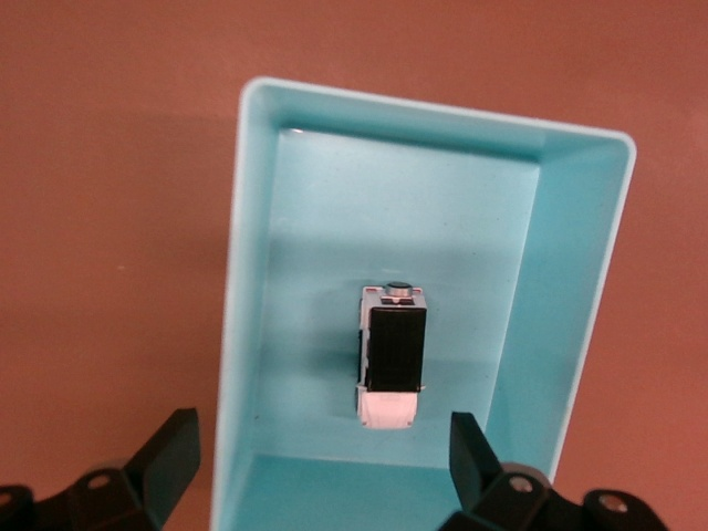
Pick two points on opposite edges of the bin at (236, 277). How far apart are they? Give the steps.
Actual span ≈ 23.3 cm
Edges: (225, 303), (590, 331)
Span in the image = √((590 - 225)² + (331 - 303)²) = 366 px
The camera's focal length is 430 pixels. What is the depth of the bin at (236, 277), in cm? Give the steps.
Depth = focal length · actual span / span in the image = 430 · 23.3 / 366 = 27.4 cm
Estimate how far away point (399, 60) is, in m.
0.327
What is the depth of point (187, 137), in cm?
32.6
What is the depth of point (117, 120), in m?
0.320
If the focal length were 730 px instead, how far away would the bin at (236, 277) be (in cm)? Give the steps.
Depth = focal length · actual span / span in the image = 730 · 23.3 / 366 = 46.5 cm
